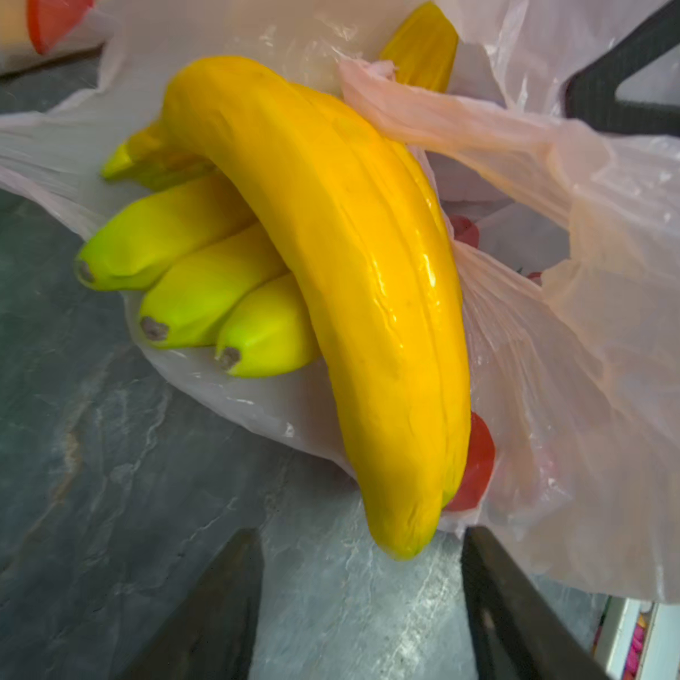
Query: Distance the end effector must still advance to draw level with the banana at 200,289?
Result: The axial distance from the jaws to the banana at 200,289 is 4.9cm.
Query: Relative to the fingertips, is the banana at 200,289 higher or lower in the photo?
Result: The banana at 200,289 is higher in the photo.
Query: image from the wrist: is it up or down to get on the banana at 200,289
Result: In the wrist camera frame, the gripper points at the banana at 200,289 by going up.
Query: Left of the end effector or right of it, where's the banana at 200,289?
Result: To center on the banana at 200,289, the arm must translate left.
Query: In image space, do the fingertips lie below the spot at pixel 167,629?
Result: No.
